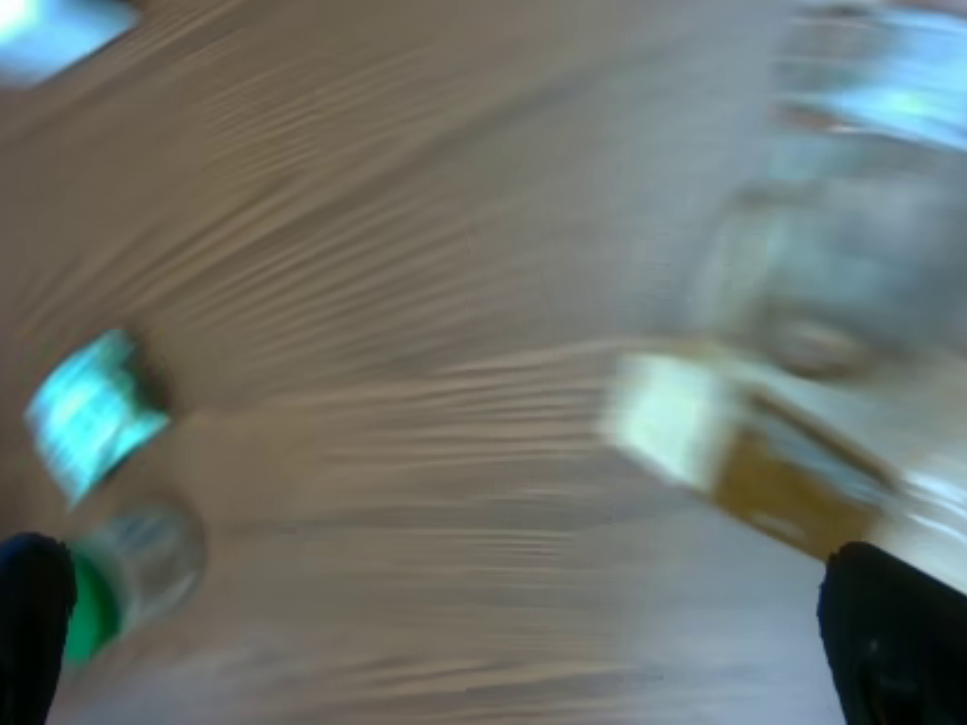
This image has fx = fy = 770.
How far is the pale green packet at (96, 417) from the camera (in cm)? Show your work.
Actual size ≈ 7.3 cm
Endpoints: (56, 370), (128, 454)
Apparent size = √((128 − 56)² + (454 − 370)²) = 111 px
Distance from the camera = focal length × actual size ÷ apparent size = 770 × 7.3 ÷ 111 = 50.6 cm
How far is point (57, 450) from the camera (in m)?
0.523
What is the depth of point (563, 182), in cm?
34.7
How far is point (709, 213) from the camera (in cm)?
32.0
